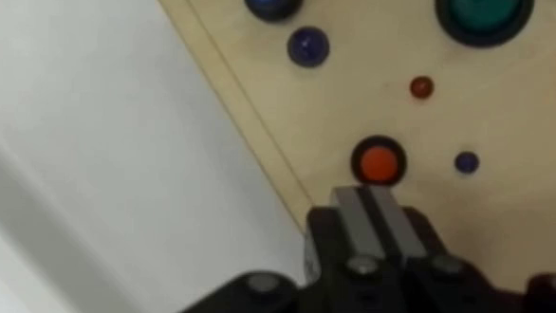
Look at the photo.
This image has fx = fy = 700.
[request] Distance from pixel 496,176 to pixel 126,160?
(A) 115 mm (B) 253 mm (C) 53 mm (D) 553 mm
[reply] (A)
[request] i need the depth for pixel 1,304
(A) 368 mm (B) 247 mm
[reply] (B)
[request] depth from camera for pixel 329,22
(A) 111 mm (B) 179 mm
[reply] (B)
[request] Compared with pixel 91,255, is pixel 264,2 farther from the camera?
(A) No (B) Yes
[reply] (A)
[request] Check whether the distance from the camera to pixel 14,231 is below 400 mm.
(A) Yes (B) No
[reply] (A)
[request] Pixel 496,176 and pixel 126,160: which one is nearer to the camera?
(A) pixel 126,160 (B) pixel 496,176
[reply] (B)
